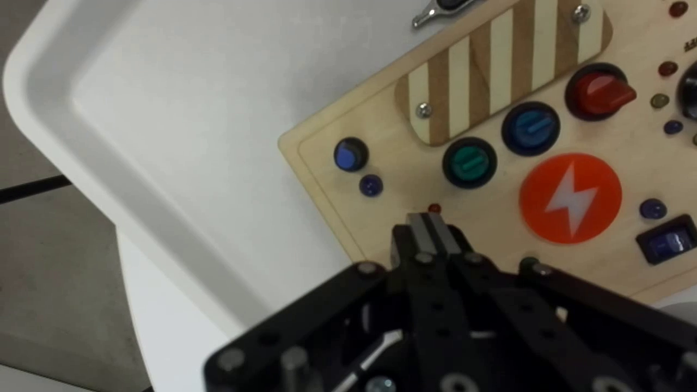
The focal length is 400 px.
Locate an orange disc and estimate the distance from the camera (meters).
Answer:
(591, 209), 0.166 meters

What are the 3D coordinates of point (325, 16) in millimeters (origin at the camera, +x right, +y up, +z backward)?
(-12, 89, -198)

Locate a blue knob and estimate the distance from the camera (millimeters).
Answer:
(346,157), 165 millimeters

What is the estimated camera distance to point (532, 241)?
17.4 centimetres

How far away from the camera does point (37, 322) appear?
50.06 inches

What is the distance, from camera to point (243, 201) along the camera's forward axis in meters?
0.230

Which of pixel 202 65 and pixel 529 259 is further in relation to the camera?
pixel 202 65

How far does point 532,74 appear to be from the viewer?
15.6 cm

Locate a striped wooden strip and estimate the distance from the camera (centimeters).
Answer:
(478, 75), 15.9 centimeters

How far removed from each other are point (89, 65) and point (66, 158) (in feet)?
0.177

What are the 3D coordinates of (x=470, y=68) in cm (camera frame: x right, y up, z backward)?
(4.8, 5.1, -15.9)

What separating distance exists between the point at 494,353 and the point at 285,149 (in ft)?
0.414

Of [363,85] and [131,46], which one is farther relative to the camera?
[131,46]

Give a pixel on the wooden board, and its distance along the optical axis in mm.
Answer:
(405,163), 176 mm

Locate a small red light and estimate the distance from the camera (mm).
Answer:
(435,207), 177 mm

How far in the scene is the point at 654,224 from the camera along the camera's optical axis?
0.165 m

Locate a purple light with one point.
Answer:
[371, 185]

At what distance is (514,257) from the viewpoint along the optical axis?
0.177 metres

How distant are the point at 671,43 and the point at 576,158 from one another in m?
0.052

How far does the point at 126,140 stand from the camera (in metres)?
0.232

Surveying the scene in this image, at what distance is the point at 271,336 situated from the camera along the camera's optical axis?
9.3 cm

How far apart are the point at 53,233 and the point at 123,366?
46.2cm

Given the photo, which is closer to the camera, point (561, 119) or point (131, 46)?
point (561, 119)
